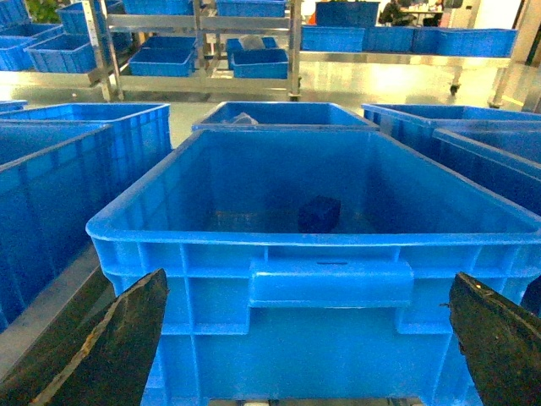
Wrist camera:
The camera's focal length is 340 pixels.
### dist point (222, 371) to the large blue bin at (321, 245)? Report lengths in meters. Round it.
Somewhere around 0.14 m.

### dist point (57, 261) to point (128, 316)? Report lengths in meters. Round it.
Somewhere around 0.44 m.

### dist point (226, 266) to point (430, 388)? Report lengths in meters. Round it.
Somewhere around 0.20 m.

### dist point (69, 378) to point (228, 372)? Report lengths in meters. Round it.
Somewhere around 0.23 m.

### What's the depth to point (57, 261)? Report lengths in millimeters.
Roughly 438 mm.

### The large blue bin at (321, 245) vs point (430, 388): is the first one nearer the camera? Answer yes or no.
Yes.

